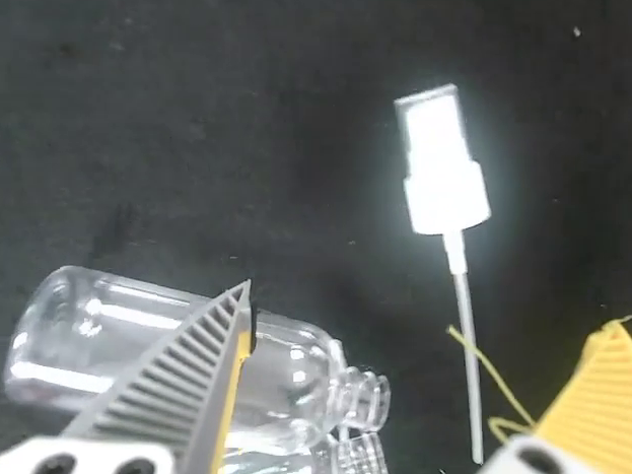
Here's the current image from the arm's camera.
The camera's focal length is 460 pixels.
> Seen from the camera, which is farther off, the surface at (343, 444) or the surface at (408, 124)?
The surface at (343, 444).
> Please report the distance between the lens and the surface at (282, 255). Report lengths in cm.
Around 17.0 centimeters.
> Find the depth of the surface at (305, 99). Report lengths in cm.
Around 15.7 centimeters.
> How far away from the viewer does the surface at (331, 310) sit? Report lengths in cm.
Around 17.6 centimeters.
